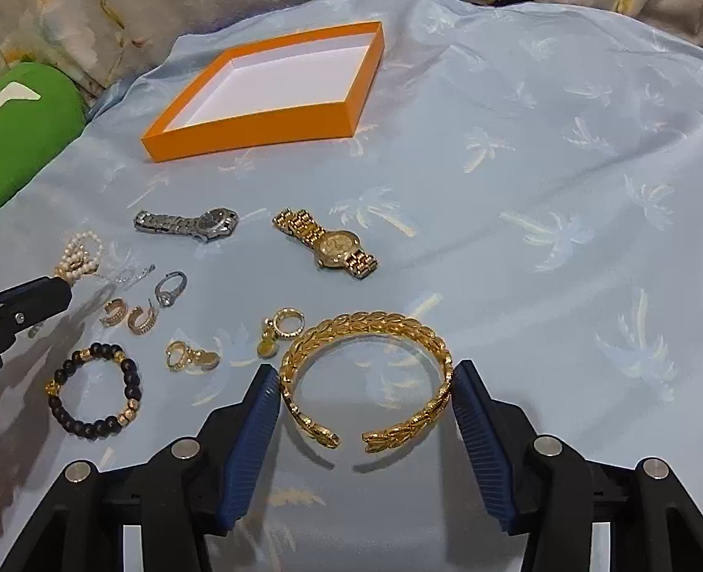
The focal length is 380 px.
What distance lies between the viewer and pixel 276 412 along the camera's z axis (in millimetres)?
115

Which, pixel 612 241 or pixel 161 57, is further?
pixel 161 57

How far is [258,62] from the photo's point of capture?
0.424m

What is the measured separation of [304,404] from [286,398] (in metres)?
0.017

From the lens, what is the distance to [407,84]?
1.026ft

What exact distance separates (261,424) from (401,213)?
0.464 feet

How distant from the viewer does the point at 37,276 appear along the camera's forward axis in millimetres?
247

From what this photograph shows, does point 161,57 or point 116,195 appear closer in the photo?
point 116,195

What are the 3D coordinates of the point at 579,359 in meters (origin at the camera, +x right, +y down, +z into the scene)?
(0.088, 0.029, 0.129)

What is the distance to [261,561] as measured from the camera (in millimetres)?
103

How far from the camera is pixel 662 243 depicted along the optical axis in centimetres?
15.5

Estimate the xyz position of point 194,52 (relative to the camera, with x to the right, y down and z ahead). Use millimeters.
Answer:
(-228, -330, 444)

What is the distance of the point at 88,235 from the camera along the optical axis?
26.5 cm

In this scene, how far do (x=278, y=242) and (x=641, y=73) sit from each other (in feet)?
1.401

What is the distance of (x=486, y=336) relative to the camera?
14.6 centimetres

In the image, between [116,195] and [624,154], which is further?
[116,195]

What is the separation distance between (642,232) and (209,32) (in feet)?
2.052
